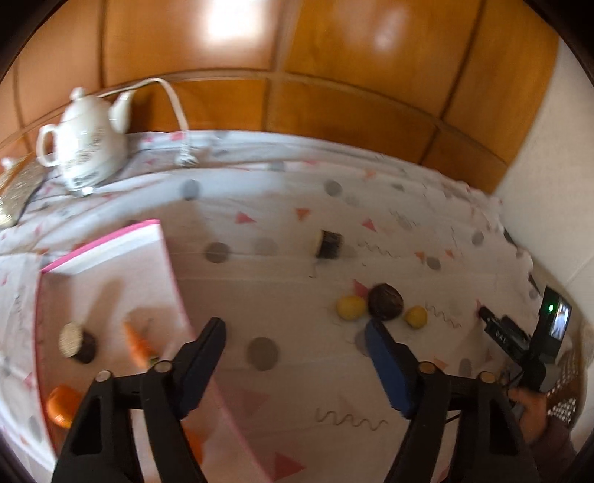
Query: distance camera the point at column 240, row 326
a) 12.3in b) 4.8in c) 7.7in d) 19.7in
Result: c)
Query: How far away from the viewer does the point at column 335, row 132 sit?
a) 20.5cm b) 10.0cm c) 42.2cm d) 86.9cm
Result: c)
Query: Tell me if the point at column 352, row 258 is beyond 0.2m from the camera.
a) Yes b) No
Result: a)
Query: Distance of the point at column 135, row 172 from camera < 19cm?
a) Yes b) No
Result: b)
